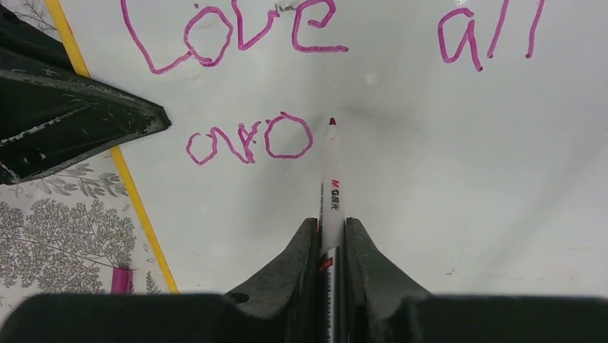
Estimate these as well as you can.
the spot at (272, 178) depth value:
22.5 centimeters
estimated depth of the spot at (396, 179):
21.8 centimeters
the spot at (544, 82) camera distance:
17.6 centimeters
measured depth of the spot at (152, 173):
23.0 centimeters
Euclidean the spot at (532, 174)–the spot at (396, 179):
7.9 centimeters
the spot at (586, 37) ↔ the spot at (587, 23) distance:
0.6 centimeters
